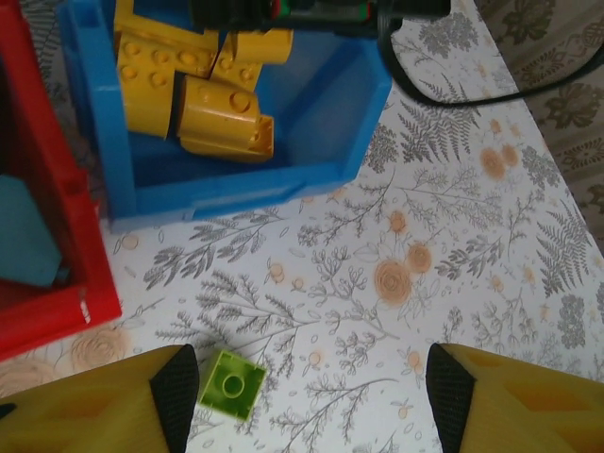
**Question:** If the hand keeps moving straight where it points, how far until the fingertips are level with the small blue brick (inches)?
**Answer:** 3.2 in

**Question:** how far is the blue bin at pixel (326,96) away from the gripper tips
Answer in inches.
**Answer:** 7.8 in

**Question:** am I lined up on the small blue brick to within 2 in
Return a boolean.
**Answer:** False

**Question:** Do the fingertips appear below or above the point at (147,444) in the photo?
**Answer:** Above

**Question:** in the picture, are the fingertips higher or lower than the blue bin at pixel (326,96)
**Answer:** Lower

